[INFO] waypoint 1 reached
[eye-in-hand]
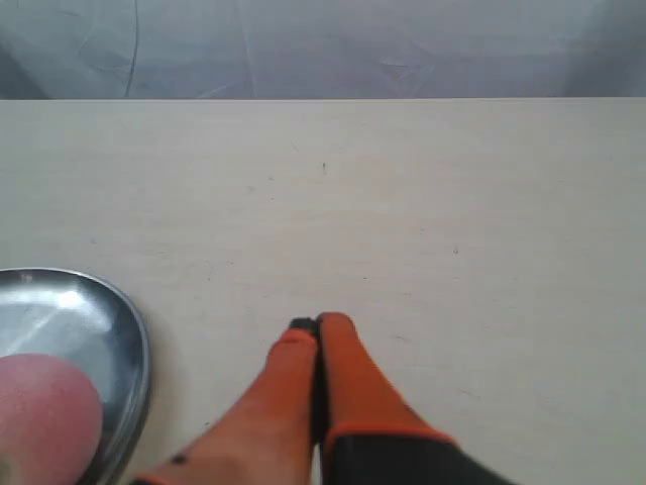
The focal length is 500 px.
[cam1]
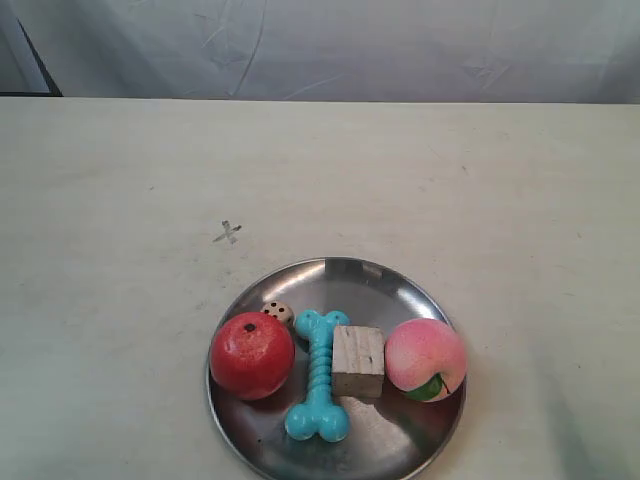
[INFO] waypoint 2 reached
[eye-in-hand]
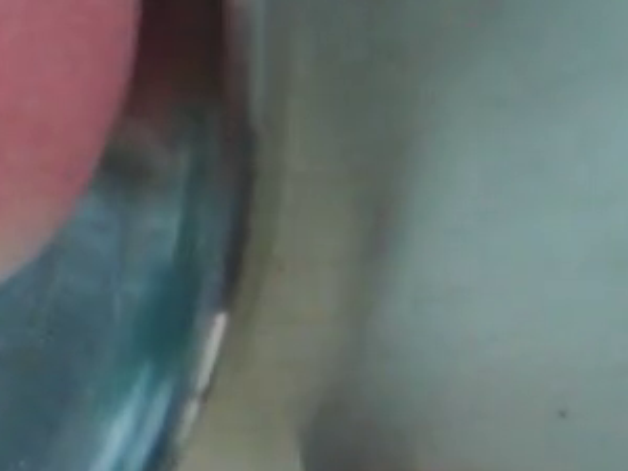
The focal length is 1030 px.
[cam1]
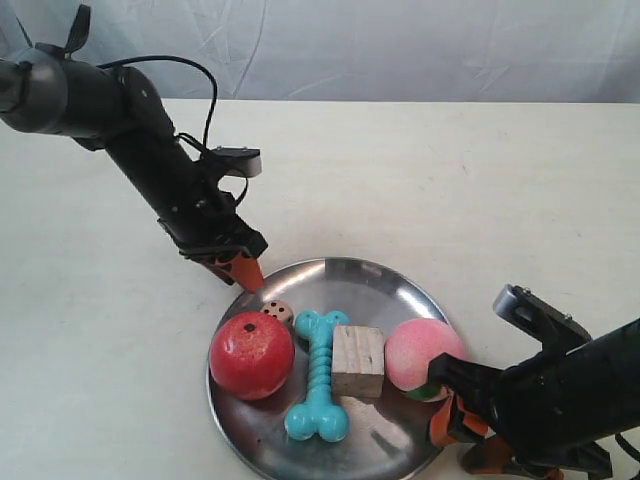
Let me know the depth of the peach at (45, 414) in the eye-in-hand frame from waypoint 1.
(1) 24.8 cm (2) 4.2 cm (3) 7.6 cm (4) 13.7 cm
1
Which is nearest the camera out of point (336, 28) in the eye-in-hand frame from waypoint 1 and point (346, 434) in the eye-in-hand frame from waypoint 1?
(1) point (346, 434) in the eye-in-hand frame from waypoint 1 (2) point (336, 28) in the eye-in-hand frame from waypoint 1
1
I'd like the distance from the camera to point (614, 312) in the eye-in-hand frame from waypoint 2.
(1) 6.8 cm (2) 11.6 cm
2
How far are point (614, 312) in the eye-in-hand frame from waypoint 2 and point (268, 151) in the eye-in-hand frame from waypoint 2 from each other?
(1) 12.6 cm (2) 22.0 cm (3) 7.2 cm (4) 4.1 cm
4
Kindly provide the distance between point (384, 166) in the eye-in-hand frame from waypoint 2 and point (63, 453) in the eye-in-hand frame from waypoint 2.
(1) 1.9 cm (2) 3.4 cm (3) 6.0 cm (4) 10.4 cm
3
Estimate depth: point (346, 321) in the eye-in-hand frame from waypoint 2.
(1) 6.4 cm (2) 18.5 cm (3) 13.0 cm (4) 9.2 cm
3
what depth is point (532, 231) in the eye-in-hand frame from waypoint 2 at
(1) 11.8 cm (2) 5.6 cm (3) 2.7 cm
1
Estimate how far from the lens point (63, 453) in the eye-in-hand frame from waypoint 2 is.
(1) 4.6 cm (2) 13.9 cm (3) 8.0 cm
2
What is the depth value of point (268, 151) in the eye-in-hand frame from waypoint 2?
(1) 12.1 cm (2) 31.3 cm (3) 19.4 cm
1
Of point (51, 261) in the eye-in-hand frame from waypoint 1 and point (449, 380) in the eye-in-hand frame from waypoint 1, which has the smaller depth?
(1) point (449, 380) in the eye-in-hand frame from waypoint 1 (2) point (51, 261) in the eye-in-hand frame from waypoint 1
1
